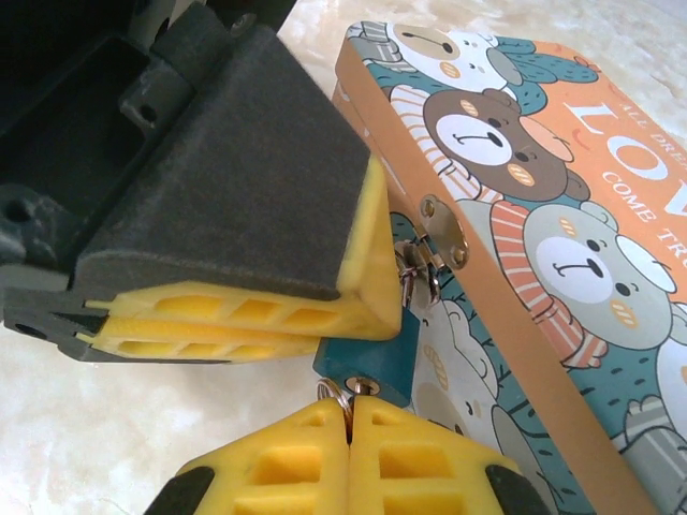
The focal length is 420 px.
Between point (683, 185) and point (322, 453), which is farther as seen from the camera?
point (683, 185)

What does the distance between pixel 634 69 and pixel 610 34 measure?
1.90 inches

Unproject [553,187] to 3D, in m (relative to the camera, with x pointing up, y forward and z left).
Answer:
(0.022, 0.125, -0.062)

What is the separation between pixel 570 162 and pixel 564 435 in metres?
0.086

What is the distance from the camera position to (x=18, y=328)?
0.080m

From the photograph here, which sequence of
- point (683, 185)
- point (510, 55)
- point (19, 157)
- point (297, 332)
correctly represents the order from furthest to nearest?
point (510, 55)
point (683, 185)
point (297, 332)
point (19, 157)

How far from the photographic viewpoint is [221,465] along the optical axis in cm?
6.5

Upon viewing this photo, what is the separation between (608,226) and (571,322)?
4.2cm

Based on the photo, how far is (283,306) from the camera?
2.92 inches

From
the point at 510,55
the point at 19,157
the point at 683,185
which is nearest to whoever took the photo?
the point at 19,157

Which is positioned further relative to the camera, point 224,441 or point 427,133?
point 224,441

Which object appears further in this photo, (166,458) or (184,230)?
(166,458)

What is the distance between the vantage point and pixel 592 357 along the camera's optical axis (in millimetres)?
92

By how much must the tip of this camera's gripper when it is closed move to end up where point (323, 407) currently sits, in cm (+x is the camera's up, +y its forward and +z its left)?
(0.6, -0.8, 0.5)

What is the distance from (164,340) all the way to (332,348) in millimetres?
36

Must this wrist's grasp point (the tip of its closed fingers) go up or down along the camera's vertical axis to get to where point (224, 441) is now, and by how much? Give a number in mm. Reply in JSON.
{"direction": "down", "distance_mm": 31}

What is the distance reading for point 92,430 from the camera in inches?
5.98

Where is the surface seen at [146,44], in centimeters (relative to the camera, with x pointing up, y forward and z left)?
(4.0, 7.6, 3.6)

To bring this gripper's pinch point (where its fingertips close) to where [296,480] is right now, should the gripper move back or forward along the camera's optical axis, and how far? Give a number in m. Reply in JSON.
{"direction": "back", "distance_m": 0.020}

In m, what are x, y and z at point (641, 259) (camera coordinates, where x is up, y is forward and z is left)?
(0.001, 0.117, -0.083)

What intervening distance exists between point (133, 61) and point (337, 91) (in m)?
0.093

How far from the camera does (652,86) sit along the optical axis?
0.323m

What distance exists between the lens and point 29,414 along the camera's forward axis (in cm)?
15.2

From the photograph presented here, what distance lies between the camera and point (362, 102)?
13.9 centimetres

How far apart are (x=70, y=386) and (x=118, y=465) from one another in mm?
36

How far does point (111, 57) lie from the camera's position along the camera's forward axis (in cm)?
6.8

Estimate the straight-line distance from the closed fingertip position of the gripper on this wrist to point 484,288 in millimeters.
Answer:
46
